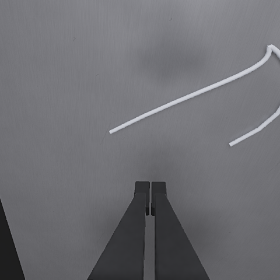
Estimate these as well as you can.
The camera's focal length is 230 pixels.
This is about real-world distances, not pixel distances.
- the spot at (232, 177) to the spot at (181, 99) dist: 119 millimetres
- the spot at (232, 177) observed depth: 268 millimetres
- viewer distance to the spot at (196, 143): 249 millimetres
